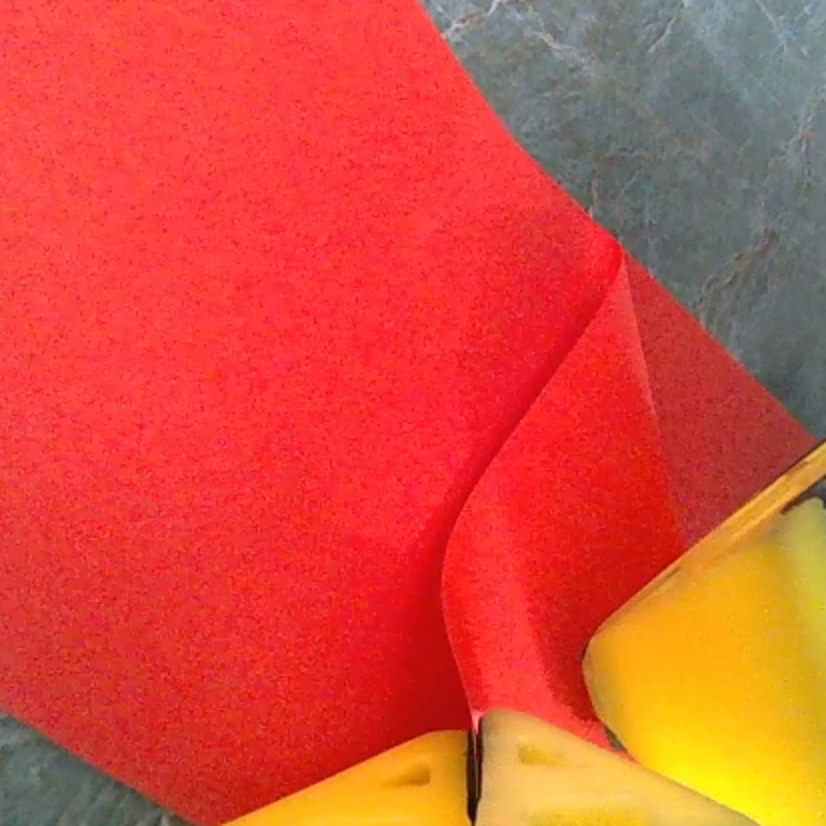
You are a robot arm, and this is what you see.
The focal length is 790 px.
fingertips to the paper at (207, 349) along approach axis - 0.7 inches
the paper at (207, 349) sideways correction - 1.3 inches left
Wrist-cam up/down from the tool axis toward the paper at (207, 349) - up
